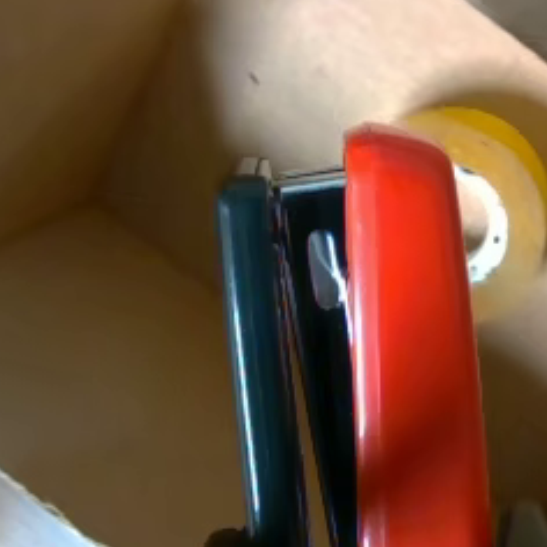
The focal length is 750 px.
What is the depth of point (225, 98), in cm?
21.5
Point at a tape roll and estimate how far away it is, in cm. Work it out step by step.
Location: (480, 140)
Edges: (456, 106), (527, 288)
Size in pixels = √((527 − 456)² + (288 − 106)²) = 195 px
Real size ≈ 5.0 cm
Depth = focal length × real size / size in pixels = 750 × 5.0 / 195 = 19.2 cm
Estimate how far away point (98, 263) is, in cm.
22.7
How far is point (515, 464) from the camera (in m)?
0.24
